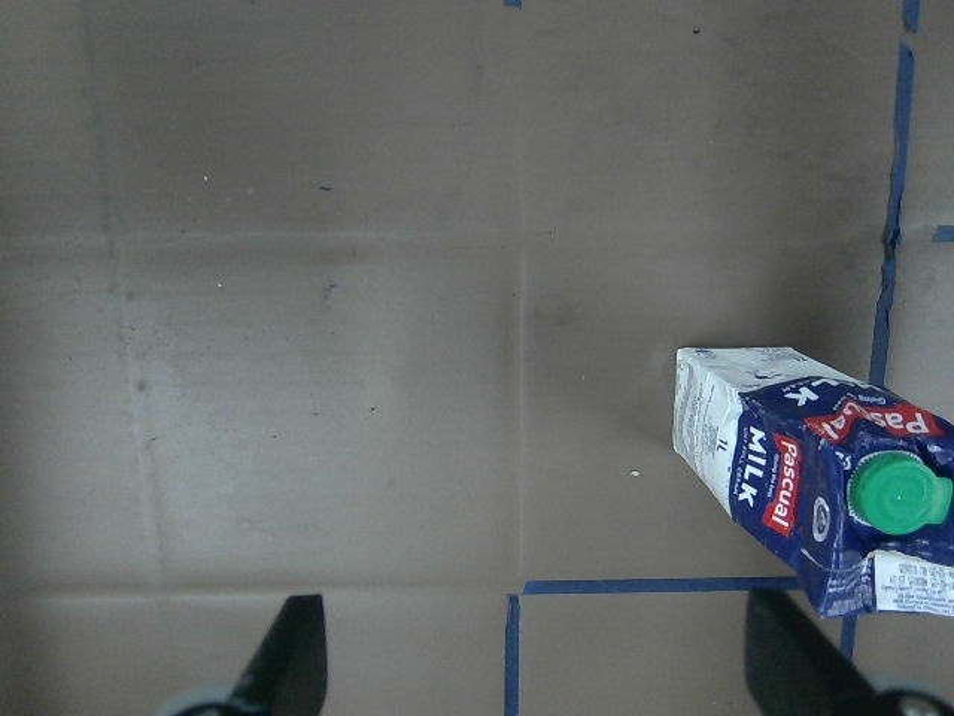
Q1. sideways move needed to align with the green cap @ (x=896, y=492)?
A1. Right by 14.6 centimetres.

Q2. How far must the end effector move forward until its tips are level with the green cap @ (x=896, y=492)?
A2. 10.5 centimetres.

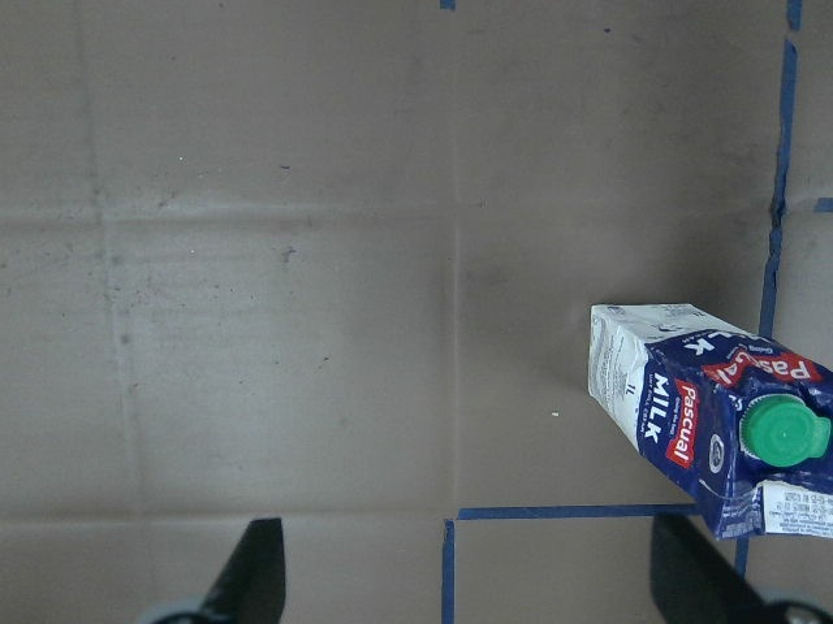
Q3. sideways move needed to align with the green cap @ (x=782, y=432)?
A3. Right by 14.7 centimetres.

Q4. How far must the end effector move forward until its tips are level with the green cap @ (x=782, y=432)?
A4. 10.6 centimetres.

